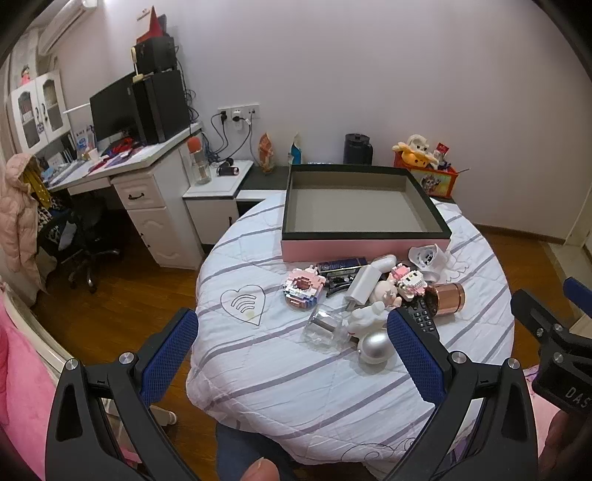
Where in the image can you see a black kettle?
(357, 148)

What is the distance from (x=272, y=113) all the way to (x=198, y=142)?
0.43 m

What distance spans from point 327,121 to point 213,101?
666 millimetres

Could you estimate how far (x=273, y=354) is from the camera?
0.831ft

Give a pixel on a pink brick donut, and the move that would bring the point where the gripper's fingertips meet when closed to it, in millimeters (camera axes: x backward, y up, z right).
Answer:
(303, 289), offset (-176, -28, 18)

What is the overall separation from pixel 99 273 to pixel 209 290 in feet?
5.47

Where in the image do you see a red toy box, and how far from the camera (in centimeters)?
(433, 174), 95.8 centimeters

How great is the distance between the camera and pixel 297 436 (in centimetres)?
18.2

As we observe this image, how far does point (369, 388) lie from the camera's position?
0.694 feet

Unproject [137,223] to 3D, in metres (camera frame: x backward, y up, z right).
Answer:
(-1.042, 0.111, -0.841)

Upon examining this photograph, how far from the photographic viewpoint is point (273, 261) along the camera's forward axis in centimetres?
36.3

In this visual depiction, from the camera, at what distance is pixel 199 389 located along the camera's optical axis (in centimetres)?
24.6

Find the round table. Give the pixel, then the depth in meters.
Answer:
[296, 389], 0.220 meters

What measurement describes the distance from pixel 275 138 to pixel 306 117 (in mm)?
222

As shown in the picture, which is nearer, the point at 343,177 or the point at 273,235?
the point at 273,235

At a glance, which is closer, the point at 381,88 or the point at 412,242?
the point at 412,242

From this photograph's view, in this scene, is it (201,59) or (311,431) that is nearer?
(311,431)

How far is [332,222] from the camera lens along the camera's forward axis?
42.2 centimetres

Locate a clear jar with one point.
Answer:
(326, 328)

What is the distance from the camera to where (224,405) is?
0.22 meters

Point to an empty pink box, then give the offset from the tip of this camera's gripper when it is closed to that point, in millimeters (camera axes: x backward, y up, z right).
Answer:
(365, 250), offset (-207, 24, 114)

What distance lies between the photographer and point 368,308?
0.25 m

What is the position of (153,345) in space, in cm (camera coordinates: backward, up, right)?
(-7.3, -4.1, -5.5)
